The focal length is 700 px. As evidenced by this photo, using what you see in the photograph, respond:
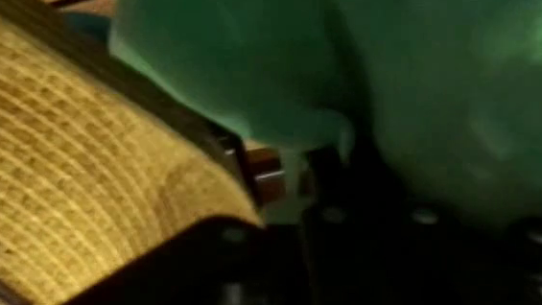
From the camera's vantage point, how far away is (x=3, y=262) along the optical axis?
0.557 feet

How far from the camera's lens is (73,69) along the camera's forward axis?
0.134 metres

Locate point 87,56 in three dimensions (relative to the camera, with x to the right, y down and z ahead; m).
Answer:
(-0.037, -0.019, 0.137)

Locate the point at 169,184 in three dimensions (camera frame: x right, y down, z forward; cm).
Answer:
(-2.8, 0.9, 19.4)

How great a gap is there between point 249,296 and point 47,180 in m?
0.074

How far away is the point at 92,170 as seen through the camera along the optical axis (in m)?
0.180

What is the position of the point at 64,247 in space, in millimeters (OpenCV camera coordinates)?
(-54, 25, 182)

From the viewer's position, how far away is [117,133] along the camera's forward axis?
0.182 meters

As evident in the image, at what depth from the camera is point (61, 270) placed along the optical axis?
0.184 metres

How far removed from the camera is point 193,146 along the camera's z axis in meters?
0.151

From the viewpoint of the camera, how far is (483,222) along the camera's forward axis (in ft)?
0.437

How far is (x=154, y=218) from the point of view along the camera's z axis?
203 millimetres

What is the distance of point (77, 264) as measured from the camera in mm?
187
